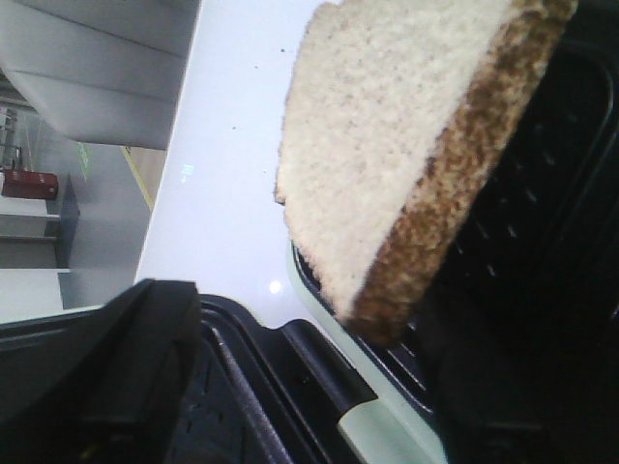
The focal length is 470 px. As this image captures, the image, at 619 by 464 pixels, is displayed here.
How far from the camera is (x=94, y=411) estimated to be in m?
0.07

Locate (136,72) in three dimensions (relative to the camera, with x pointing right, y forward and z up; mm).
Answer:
(-420, 1155, 333)

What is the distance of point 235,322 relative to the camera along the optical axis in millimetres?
201

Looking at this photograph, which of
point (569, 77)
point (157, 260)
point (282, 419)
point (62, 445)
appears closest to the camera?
point (62, 445)

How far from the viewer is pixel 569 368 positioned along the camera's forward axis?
0.428 ft

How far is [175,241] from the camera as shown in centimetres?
51.2

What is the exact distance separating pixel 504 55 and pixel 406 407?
0.418 feet

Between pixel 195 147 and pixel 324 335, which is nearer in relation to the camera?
pixel 324 335

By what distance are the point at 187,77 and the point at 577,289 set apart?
476 mm

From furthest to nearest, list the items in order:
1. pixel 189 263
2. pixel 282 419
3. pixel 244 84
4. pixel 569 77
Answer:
1. pixel 189 263
2. pixel 244 84
3. pixel 282 419
4. pixel 569 77

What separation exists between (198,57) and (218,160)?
133 millimetres

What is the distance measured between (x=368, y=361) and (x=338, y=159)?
0.297 ft

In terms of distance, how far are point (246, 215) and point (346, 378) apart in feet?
0.75

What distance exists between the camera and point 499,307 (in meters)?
0.15

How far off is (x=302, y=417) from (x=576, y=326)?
0.305ft

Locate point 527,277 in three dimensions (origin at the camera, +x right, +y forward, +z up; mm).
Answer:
(64, 140, -20)

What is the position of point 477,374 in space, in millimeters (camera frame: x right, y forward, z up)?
(29, 83, -28)

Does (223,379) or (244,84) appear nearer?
(223,379)

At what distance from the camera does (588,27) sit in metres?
0.13

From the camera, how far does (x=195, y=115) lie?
49.7 cm

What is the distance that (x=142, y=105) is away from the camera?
3.807 ft

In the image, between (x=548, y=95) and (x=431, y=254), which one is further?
(x=548, y=95)

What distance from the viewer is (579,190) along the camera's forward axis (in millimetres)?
129
